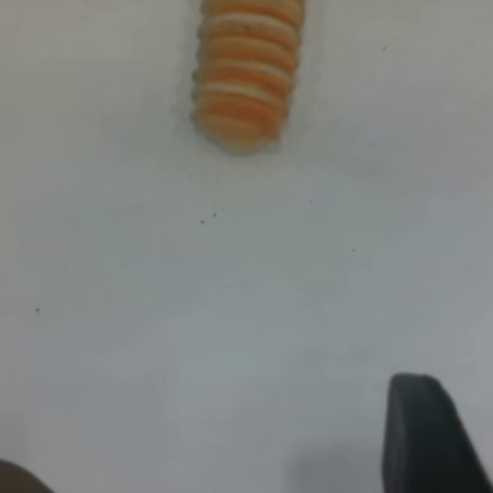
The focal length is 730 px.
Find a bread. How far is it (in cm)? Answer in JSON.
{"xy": [250, 53], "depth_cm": 42.7}
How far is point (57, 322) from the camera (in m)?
0.432
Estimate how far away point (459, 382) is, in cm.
41.9
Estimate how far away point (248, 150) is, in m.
0.458
